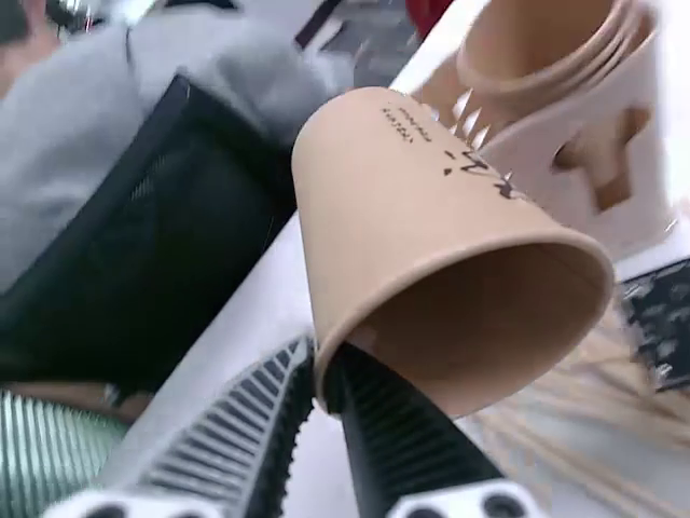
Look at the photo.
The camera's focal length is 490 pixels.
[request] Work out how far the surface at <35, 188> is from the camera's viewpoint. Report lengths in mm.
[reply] 474 mm.
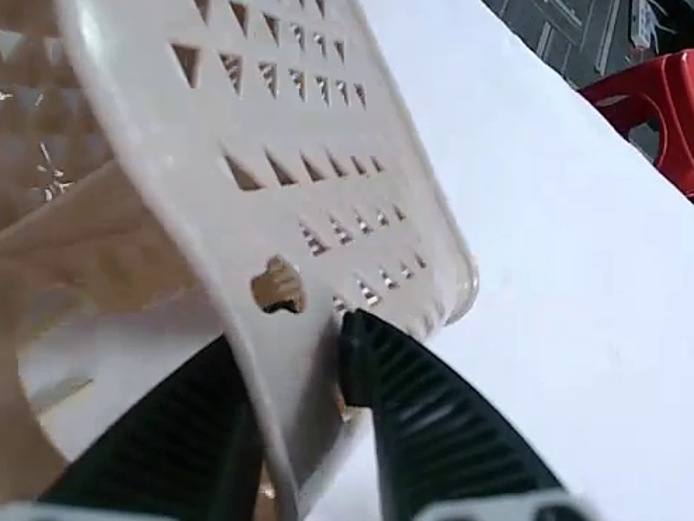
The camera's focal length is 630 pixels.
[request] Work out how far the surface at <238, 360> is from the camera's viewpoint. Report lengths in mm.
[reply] 111 mm.
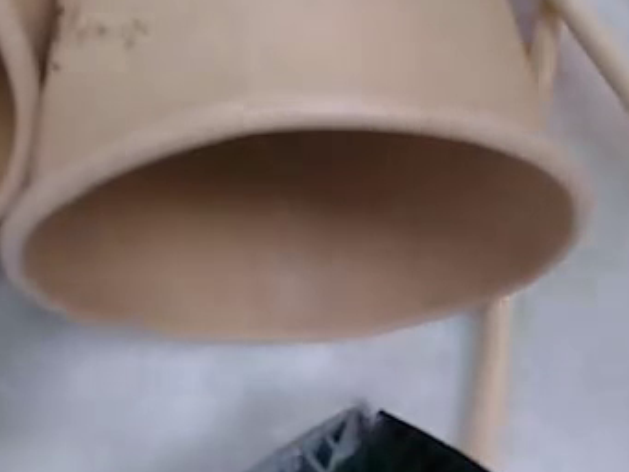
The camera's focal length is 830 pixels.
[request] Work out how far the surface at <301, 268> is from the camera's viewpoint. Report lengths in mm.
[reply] 149 mm.
